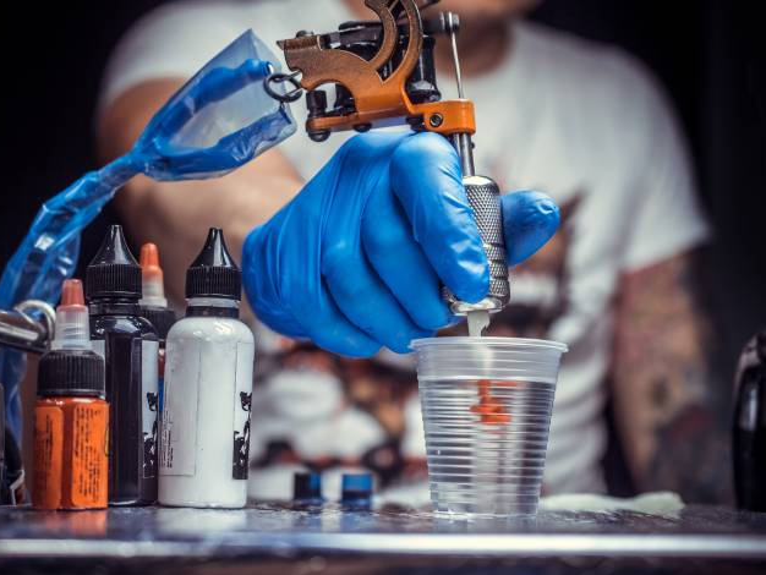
Bigger in real life: the clear plastic cup at x=486, y=421 or the orange ink bottle at x=71, y=416? orange ink bottle
Before the grasp: does the orange ink bottle at x=71, y=416 fit within a 1 cm grip aperture? Return a boolean. false
What does the white ink bottle at x=207, y=388 measure across? Answer in cm. Roughly is fine. Number only. 4
So how long's the white ink bottle at x=207, y=388? Answer in cm. Roughly is fine. Number only. 13
